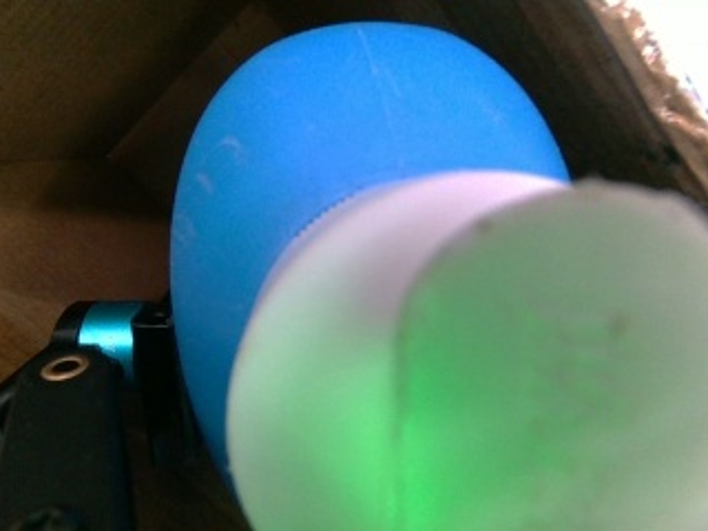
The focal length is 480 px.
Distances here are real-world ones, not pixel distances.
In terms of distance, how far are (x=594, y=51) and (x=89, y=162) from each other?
170 millimetres

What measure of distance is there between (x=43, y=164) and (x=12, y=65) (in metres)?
0.054

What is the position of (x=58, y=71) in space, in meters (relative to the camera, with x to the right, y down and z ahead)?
(-0.070, -0.046, 0.108)

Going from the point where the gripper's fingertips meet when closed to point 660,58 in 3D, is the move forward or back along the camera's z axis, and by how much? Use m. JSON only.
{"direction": "back", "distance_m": 0.053}

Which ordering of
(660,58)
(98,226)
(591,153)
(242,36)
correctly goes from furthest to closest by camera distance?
1. (242,36)
2. (98,226)
3. (591,153)
4. (660,58)

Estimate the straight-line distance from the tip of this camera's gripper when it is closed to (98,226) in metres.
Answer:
0.088

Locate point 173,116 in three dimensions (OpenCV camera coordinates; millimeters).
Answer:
(-77, -64, 199)

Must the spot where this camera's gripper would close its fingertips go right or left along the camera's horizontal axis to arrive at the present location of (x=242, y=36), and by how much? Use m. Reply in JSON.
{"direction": "left", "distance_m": 0.049}

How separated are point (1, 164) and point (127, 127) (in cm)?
7.9

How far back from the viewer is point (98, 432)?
62 millimetres

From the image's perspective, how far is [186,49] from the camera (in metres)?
0.179

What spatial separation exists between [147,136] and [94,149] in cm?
2.9

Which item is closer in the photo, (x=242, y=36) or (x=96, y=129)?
(x=96, y=129)

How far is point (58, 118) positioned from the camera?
127mm

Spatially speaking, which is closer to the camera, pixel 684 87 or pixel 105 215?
pixel 684 87

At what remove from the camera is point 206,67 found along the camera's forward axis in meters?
0.197

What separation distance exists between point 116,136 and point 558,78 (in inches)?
6.76

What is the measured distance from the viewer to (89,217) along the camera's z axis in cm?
14.1

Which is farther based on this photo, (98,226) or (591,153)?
(98,226)

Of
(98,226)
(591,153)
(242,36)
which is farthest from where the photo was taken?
(242,36)

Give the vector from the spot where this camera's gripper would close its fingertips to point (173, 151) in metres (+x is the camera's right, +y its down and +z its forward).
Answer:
(-0.080, -0.057, 0.089)

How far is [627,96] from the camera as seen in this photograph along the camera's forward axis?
66mm

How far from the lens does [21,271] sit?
0.096 meters

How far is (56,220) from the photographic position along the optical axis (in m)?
0.123

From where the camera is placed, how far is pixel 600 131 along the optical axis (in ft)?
0.239

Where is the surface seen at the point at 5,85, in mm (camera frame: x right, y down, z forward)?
(-72, -37, 94)

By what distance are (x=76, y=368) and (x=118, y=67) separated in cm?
10.3
